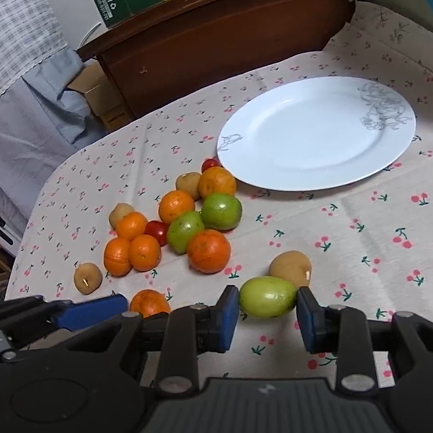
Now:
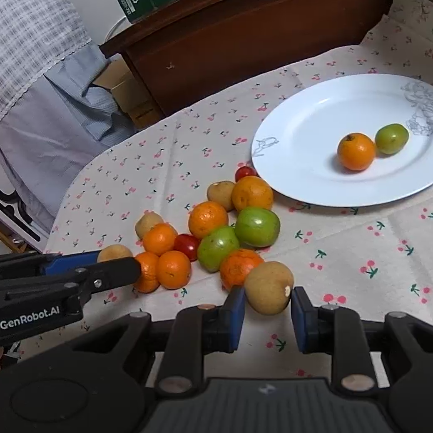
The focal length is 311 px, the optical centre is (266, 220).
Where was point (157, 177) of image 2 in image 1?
[128, 173]
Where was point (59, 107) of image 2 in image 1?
[35, 109]
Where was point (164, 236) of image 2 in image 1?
[135, 223]
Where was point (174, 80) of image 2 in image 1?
[146, 84]
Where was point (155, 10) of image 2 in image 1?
[131, 16]
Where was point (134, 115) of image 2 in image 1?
[106, 118]
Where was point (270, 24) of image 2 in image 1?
[238, 32]
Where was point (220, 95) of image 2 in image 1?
[189, 98]
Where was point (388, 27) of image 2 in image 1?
[350, 34]
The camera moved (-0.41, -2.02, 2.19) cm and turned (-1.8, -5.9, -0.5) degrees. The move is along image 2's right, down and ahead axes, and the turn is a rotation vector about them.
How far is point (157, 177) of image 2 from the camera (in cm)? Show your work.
In image 1: (128, 173)
Lens distortion: too large to triangulate
Depth ≈ 35.9 cm
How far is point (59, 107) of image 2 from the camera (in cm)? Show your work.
In image 1: (35, 109)
Lens distortion: too large to triangulate
Depth ≈ 54.3 cm
